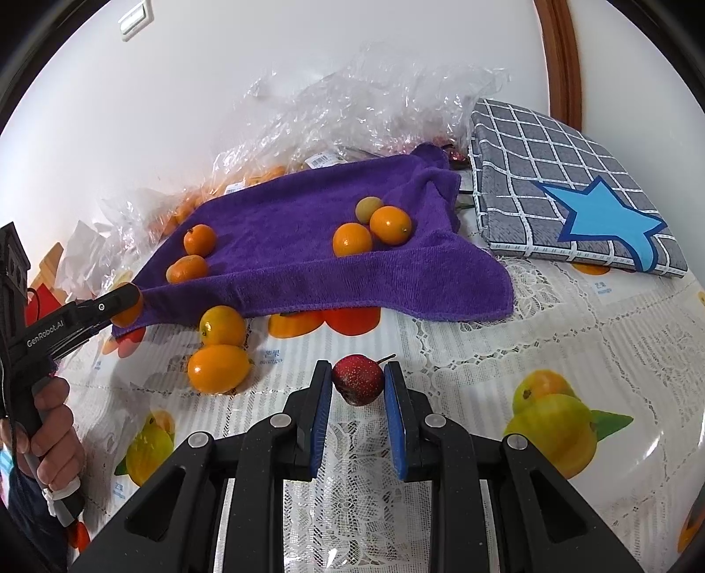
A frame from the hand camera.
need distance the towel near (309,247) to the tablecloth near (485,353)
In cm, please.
17.7 cm.
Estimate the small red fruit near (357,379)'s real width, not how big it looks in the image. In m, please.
0.022 m.
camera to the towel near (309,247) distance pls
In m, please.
0.247 m.
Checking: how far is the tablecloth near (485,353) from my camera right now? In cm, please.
13.9 cm.
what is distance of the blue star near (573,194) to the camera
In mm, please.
199 mm.
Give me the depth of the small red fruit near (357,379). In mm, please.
113 mm.
